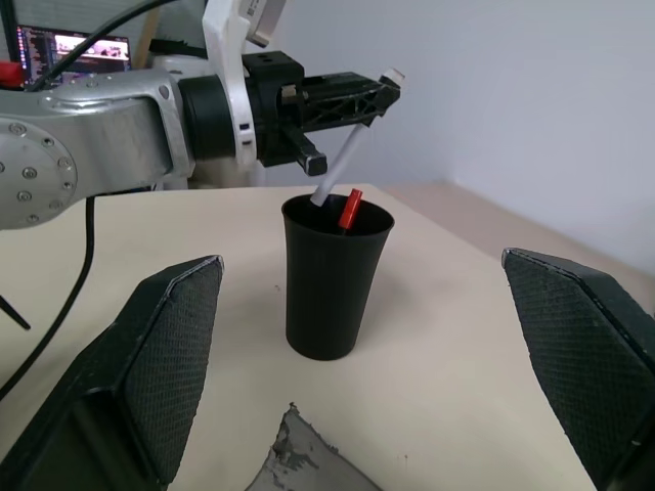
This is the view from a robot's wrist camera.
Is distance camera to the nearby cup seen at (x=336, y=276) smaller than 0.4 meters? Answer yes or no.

yes

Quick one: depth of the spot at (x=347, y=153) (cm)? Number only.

28.1

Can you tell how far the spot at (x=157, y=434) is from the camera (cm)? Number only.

6.5

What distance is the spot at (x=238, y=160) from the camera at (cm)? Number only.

22.2

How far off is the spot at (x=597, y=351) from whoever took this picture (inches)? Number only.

2.6

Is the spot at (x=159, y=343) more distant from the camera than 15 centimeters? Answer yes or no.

no

